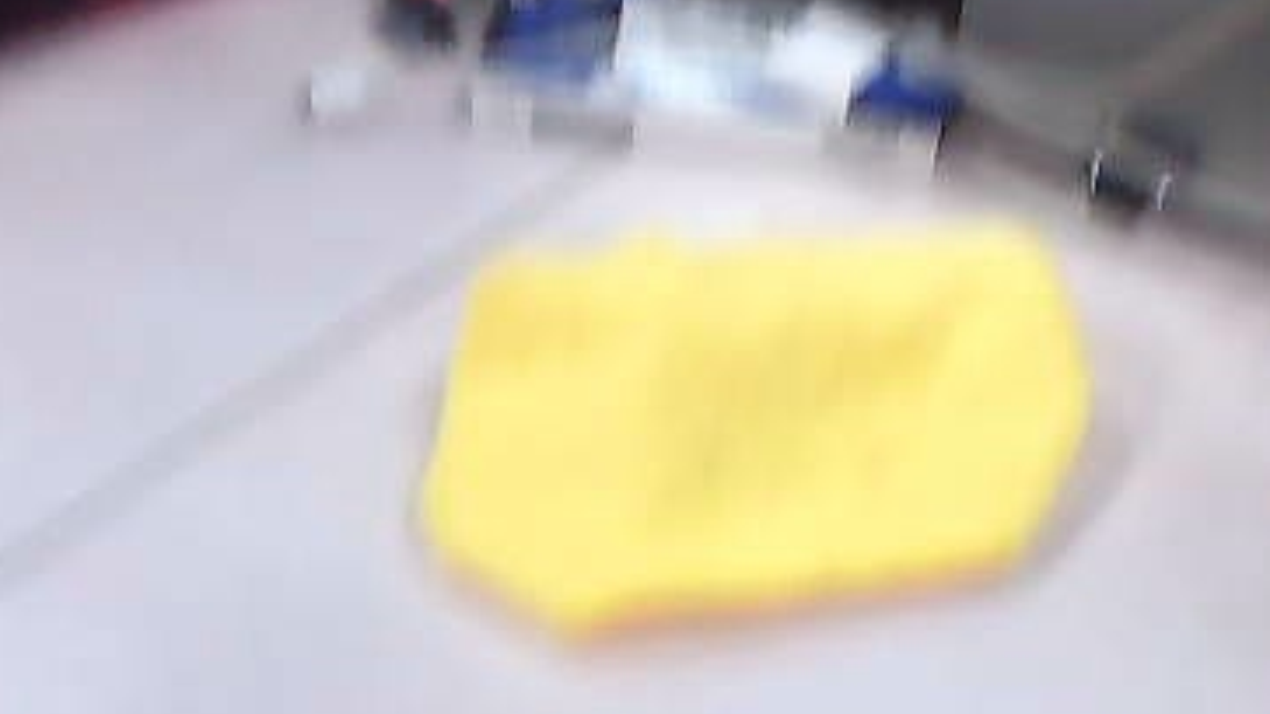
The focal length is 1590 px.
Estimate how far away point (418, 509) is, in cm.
44.8
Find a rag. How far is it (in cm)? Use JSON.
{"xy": [764, 418], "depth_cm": 46.1}
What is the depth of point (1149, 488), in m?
0.51
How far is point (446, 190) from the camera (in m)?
0.60
